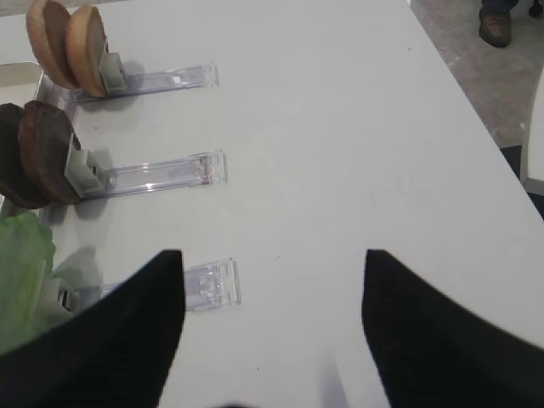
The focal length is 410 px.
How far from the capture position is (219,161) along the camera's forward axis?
1.318ft

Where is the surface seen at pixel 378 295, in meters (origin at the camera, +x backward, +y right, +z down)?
(-0.107, 0.027, 0.027)

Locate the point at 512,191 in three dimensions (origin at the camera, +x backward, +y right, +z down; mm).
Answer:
(-378, 216, 0)

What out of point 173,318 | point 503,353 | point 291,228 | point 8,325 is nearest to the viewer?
point 503,353

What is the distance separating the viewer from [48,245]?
294mm

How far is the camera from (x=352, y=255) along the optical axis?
1.103 feet

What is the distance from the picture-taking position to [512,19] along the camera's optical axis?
1.82m

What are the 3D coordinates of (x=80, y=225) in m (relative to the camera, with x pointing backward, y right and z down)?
(-0.353, -0.164, 0.029)

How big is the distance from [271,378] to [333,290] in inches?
3.06

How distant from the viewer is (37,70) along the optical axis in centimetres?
46.7

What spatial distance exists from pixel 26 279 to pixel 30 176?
0.08 meters

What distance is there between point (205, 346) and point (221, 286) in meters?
0.04

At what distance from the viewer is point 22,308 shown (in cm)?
25.4

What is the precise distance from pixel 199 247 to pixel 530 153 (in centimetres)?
36.8

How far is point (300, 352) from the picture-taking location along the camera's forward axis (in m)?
0.29

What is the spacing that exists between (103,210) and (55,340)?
0.31 m

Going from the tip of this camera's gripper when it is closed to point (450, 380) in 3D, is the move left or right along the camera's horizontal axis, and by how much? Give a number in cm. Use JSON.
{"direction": "right", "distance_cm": 3.0}

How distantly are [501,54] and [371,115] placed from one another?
154.4 cm

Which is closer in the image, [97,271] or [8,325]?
[8,325]

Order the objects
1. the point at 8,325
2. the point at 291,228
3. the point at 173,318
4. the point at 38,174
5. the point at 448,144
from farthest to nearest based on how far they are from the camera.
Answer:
the point at 448,144 > the point at 291,228 > the point at 38,174 > the point at 8,325 > the point at 173,318

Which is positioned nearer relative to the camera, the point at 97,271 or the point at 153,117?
the point at 97,271

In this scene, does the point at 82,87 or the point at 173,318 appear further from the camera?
the point at 82,87

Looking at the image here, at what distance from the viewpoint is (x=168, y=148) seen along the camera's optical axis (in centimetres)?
41.3

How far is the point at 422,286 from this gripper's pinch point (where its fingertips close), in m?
0.04

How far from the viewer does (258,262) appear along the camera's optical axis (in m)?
0.33

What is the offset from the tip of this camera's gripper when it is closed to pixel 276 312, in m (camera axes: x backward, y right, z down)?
(-0.185, 0.002, 0.064)

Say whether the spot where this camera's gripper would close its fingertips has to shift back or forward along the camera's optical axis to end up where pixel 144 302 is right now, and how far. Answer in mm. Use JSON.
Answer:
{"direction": "back", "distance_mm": 34}
